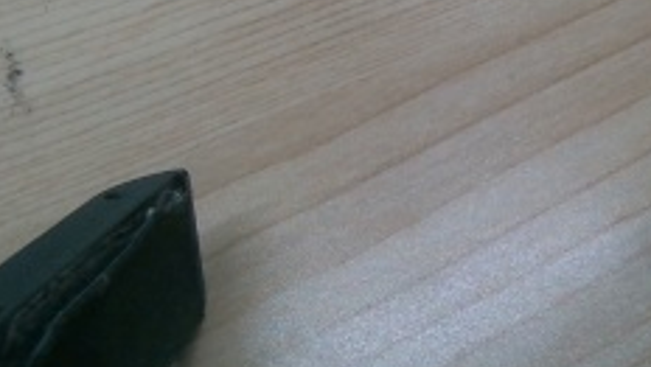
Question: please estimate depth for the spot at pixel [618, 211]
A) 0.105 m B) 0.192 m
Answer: A)

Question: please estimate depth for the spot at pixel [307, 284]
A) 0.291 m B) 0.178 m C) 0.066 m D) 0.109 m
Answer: D)

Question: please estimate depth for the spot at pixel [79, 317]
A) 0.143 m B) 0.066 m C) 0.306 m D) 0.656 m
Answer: B)

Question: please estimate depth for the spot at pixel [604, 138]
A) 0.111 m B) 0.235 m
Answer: A)

